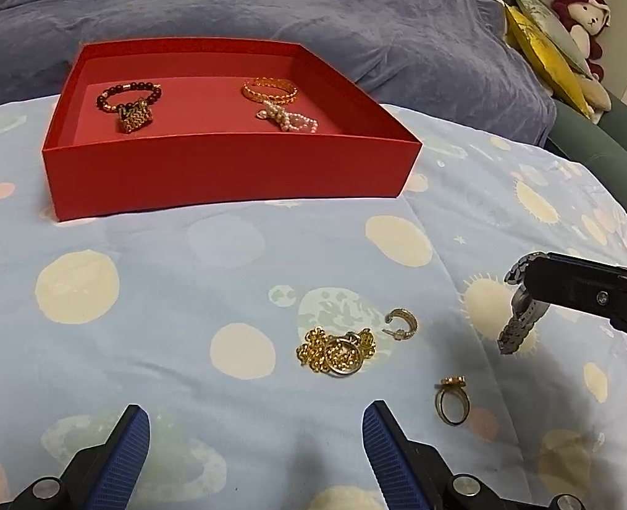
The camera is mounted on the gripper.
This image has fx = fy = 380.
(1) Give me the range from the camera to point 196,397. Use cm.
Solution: 14.3 cm.
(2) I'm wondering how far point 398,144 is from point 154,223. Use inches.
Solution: 6.5 in.
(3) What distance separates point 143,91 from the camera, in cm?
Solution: 33.3 cm.
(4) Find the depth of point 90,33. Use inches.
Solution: 23.7 in.
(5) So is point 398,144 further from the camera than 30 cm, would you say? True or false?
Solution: False.
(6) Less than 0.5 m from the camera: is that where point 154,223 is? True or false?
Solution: True.
